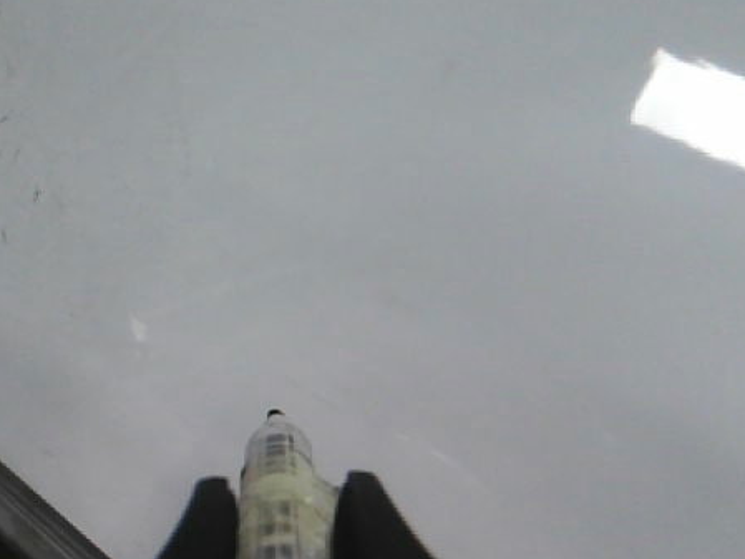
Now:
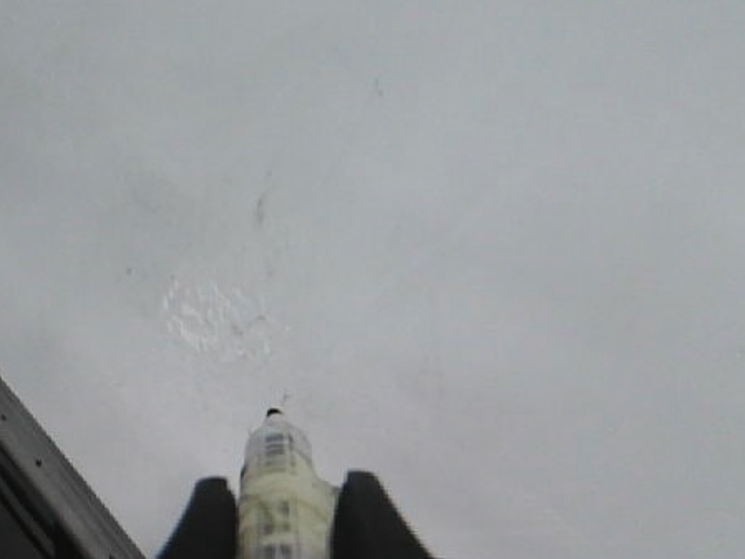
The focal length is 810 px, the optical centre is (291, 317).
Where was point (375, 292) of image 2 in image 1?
[117, 73]
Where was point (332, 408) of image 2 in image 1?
[84, 196]
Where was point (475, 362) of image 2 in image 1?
[218, 125]
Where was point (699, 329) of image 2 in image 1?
[416, 55]
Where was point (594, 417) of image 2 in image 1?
[329, 156]
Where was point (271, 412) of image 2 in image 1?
[23, 211]
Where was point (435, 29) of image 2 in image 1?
out of view
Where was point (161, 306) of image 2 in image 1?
out of view
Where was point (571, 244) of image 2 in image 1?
out of view
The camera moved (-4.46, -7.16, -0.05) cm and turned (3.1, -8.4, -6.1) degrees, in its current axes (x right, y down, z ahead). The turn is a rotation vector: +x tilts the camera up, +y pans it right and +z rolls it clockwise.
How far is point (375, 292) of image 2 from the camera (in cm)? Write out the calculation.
In image 1: (117, 73)
Lens distortion: small
Without the rotation = (117, 73) rotated by (-3.1, 8.4, 6.1) degrees = (263, 114)
Disparity in y = 114 - 292 = -178 px
Pixels from centre = 114 - 317 = -203 px
Depth = (focal length * move down - pixels from centre * move ahead) / disparity = (810 * (-7.16) - (-203) * (-0.05)) / (-178) = (-5799.6 - 10.15) / (-178) = -5809.75 / (-178) = 32.6 cm
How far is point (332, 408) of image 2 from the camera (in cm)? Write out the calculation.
In image 1: (84, 196)
Lens distortion: small
Without the rotation = (84, 196) rotated by (-3.1, 8.4, 6.1) degrees = (219, 229)
Disparity in y = 229 - 408 = -179 px
Pixels from centre = 229 - 317 = -88 px
Depth = (focal length * move down - pixels from centre * move ahead) / disparity = (810 * (-7.16) - (-88) * (-0.05)) / (-179) = (-5799.6 - 4.4) / (-179) = -5804 / (-179) = 32.4 cm
